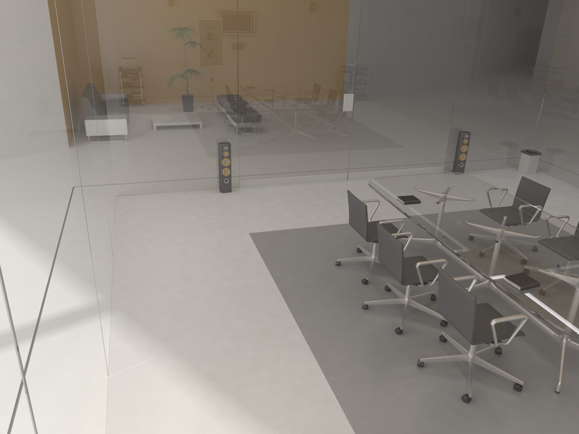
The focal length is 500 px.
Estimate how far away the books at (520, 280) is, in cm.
356.4
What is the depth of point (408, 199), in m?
4.982
